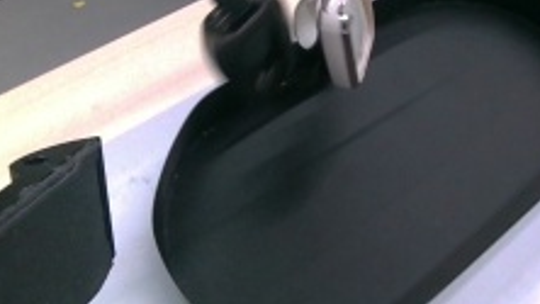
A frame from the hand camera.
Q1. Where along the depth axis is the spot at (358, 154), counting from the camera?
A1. 30.2 cm

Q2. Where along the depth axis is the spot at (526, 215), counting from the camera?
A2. 28.6 cm

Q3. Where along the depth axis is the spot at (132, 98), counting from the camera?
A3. 34.7 cm

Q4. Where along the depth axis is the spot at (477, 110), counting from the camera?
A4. 31.9 cm

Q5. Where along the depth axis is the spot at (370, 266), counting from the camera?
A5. 27.0 cm

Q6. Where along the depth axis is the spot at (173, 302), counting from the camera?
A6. 26.3 cm

